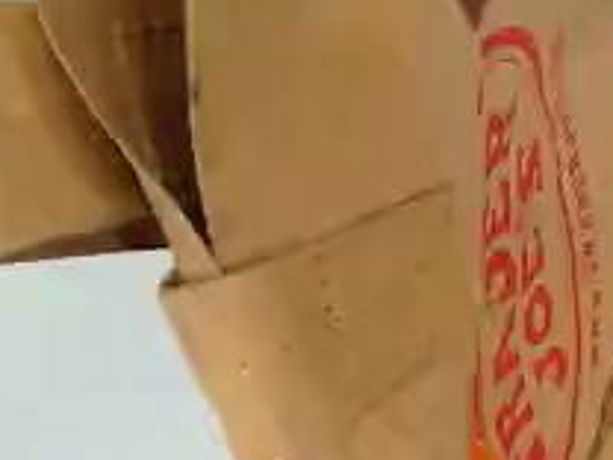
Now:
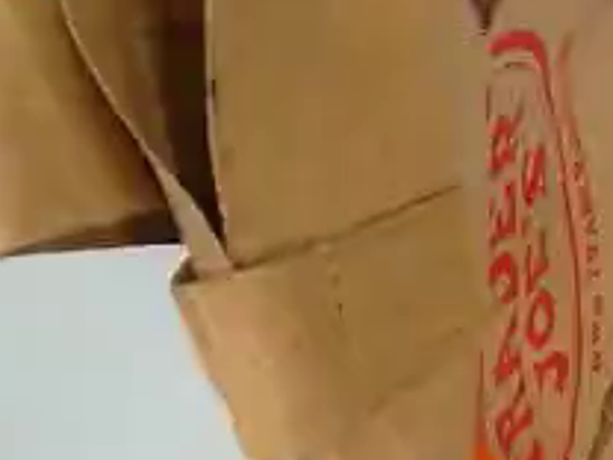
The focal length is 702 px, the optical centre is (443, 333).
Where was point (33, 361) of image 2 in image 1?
out of view
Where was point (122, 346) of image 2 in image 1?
[55, 414]
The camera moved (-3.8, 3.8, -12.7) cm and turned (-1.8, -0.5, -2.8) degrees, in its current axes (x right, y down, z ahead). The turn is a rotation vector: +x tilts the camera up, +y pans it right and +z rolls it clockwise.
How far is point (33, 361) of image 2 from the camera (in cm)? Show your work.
In image 1: out of view, so can't triangulate
Depth ≈ 124.4 cm
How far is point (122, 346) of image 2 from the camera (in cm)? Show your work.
In image 1: (55, 414)
Lens distortion: small
With the camera's turn undone = (55, 414) rotated by (1.8, 0.5, 2.8) degrees = (61, 373)
Shift in x = 61 - 122 = -61 px
Pixels from centre = 61 - 443 = -382 px
Depth = (focal length · move right - pixels from centre · move ahead) / shift = (702 · (-3.8) - (-382) · (-12.7)) / (-61) = (-2667.6 - 4851.4) / (-61) = -7519 / (-61) = 123.3 cm
